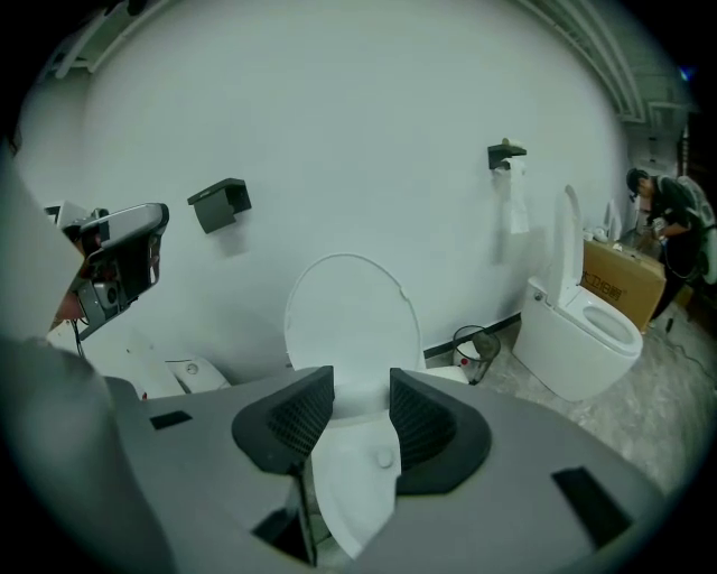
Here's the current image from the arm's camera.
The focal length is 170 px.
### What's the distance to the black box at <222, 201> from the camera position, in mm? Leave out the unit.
390

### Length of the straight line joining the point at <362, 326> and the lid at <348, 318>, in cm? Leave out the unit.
4.0

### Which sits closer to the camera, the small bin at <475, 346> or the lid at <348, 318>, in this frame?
lid

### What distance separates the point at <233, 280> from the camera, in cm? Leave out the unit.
60.1

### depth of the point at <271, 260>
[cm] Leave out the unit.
59.4

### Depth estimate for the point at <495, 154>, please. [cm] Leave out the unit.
47.0

